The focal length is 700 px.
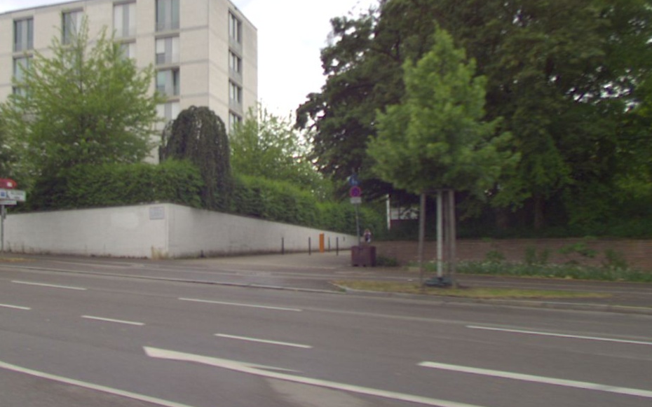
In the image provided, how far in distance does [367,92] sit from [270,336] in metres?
21.3

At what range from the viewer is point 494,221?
29.1 m

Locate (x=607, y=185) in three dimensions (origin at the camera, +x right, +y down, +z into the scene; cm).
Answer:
(990, -60, 2748)

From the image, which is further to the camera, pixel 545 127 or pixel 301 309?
pixel 545 127

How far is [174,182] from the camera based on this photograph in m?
29.5

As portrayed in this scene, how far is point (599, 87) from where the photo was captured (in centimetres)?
2600

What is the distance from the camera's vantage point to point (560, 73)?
27.4 m

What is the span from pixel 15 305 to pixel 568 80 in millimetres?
19296

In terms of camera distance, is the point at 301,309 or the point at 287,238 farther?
the point at 287,238

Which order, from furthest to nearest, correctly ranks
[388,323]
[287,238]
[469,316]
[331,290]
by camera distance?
[287,238] → [331,290] → [469,316] → [388,323]

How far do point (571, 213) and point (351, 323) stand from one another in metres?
16.8

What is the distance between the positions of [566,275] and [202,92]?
54784mm

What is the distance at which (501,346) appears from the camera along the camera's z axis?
9.48 m

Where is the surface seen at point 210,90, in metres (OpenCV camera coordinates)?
(-12.02, -11.45, 72.06)

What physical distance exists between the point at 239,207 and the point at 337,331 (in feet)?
85.5

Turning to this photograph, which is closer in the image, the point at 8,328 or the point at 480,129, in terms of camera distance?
the point at 8,328

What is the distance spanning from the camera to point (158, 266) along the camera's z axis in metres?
26.3

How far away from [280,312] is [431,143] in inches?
200

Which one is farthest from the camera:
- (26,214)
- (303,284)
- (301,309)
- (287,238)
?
(287,238)

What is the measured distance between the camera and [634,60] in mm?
25796

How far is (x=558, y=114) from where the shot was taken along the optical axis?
2348 centimetres

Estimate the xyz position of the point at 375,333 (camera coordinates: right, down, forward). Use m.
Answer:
(0.68, 1.85, 10.44)

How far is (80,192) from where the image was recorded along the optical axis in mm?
30769
